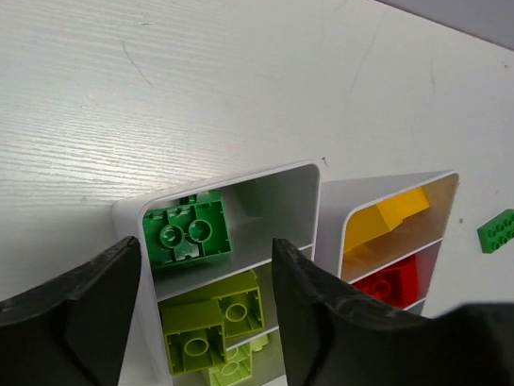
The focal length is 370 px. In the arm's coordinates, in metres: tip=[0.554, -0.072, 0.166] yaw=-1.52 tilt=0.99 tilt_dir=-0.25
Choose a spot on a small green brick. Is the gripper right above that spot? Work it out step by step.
Small green brick: at (232, 373)
Going straight down, the gripper lands at: (169, 239)
Offset right in the image ≈ 0.057 m
Offset up in the image ≈ -0.096 m
Image right, in the arm's axes = (cos(yaw), sin(yaw)) = (cos(-1.52), sin(-1.52)) = (0.051, -0.999)
Image up, in the arm's axes = (-sin(yaw), cos(yaw)) = (0.999, 0.051)
Move = offset right · image right + offset up · image up = 0.057 · (0.051, -0.999) + (-0.096) · (0.999, 0.051) = (-0.093, -0.062) m
Target = tip + move = (0.554, -0.072) + (-0.093, -0.062) = (0.461, -0.134) m
Length of the move = √((-0.093)² + (-0.062)²) = 0.112 m
Lined up (within 0.02 m)? 0.112 ≥ 0.02, so no
